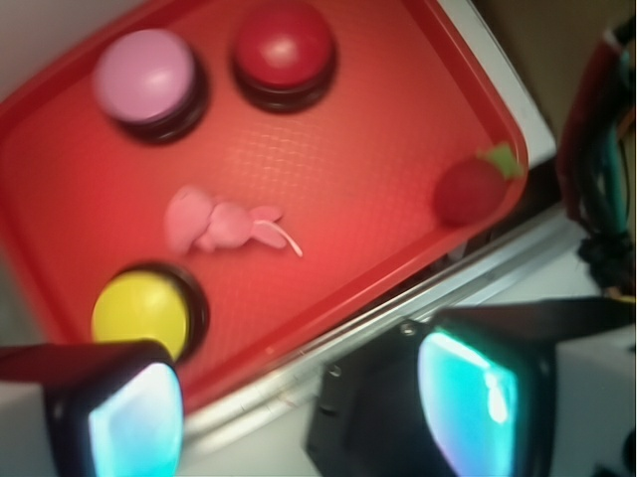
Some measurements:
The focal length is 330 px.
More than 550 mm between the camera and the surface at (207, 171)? nope
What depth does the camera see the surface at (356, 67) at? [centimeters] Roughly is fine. 26 cm
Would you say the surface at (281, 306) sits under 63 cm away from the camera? yep
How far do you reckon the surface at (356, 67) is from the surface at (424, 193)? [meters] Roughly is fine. 0.12 m
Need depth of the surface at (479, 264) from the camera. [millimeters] 244 mm
